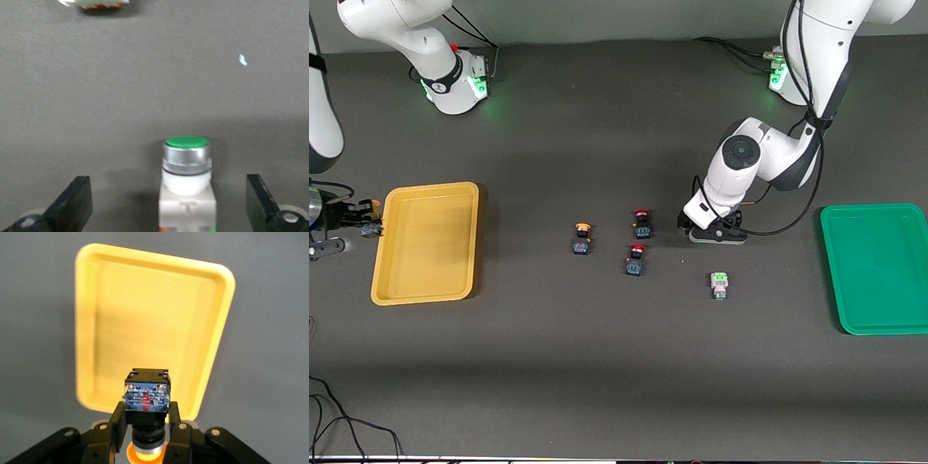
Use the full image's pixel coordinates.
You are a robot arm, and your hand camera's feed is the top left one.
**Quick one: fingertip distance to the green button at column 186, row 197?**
Around 1.7cm.

